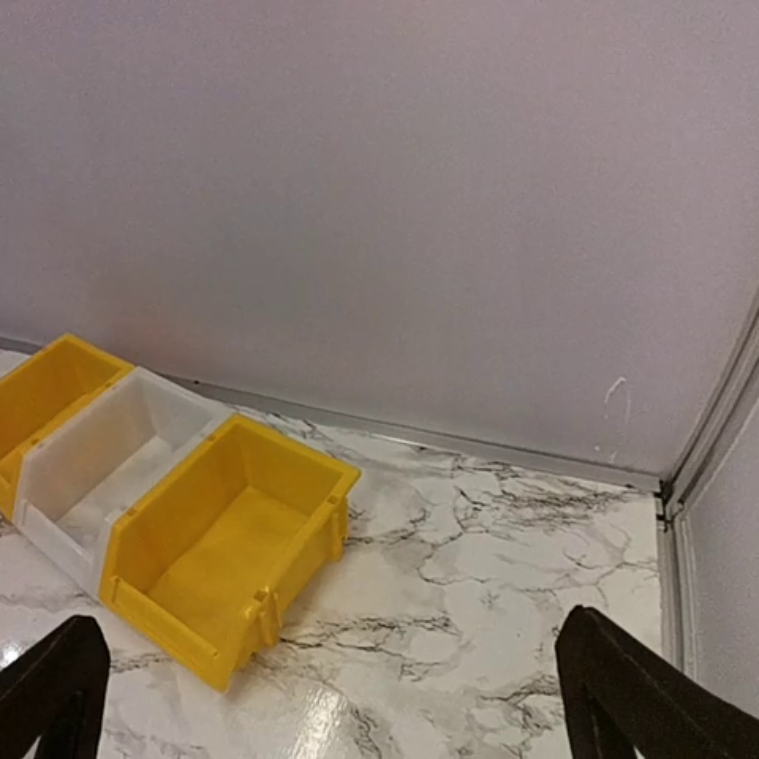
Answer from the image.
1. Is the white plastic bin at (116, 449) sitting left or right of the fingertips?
To grasp the white plastic bin at (116, 449), the jaws have to slide left.
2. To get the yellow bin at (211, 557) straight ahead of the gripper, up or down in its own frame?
In the gripper's own frame, the vertical direction toward the yellow bin at (211, 557) is down.
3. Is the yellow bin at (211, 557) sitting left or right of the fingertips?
To grasp the yellow bin at (211, 557), the jaws have to slide left.
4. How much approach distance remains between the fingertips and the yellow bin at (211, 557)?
Along the tool axis, the yellow bin at (211, 557) sits beyond the tool tip by 9.8 in.
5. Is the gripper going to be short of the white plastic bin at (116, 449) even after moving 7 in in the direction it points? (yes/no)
Yes
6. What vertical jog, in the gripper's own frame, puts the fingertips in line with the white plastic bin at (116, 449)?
The up/down move of the end effector in its own frame that lines it up with the white plastic bin at (116, 449) is 7.4 in down.
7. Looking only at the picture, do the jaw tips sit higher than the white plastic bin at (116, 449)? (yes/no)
No.
